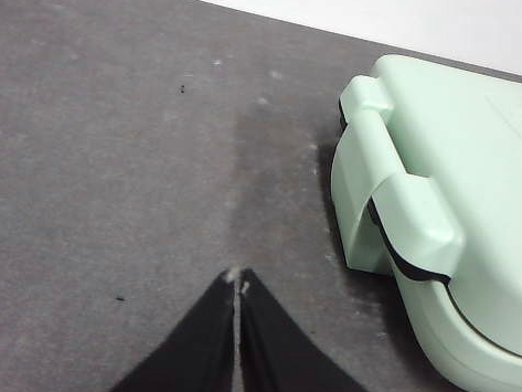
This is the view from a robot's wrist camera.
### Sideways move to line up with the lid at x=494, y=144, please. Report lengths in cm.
14.7 centimeters to the right

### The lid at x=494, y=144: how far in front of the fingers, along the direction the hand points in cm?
17.1 centimeters

